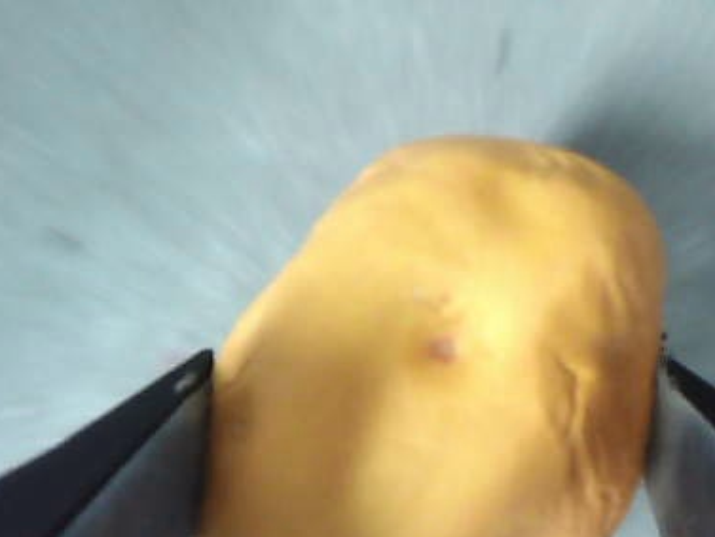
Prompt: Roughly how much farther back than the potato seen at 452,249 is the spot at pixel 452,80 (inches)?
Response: It's 3.6 in farther away.

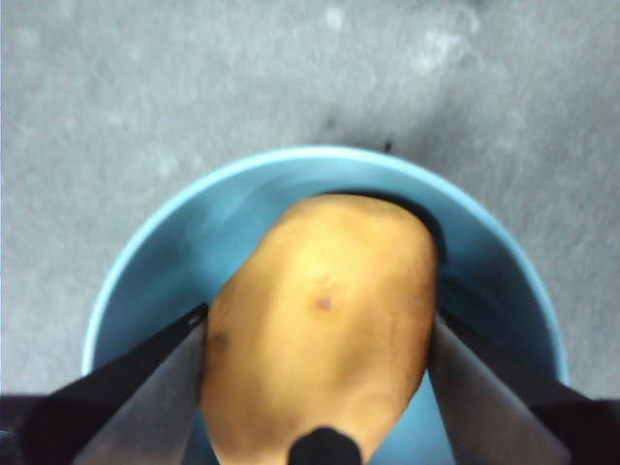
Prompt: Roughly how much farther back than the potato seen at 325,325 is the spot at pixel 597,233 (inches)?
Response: It's 2.5 in farther away.

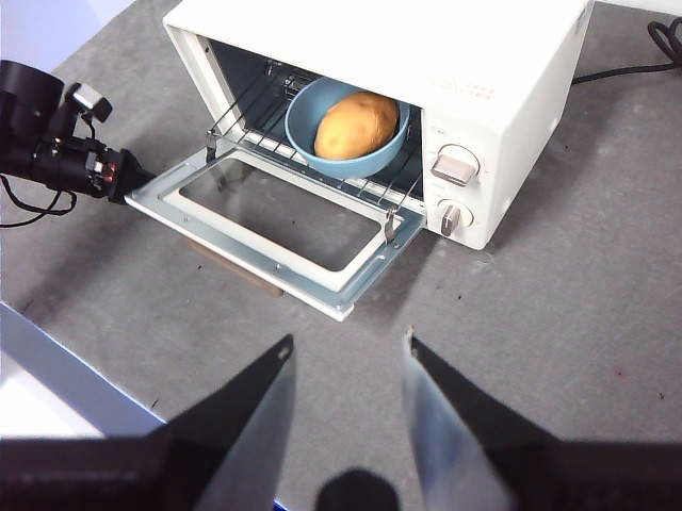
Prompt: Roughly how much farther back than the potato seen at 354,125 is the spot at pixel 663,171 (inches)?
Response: It's 3.7 in farther away.

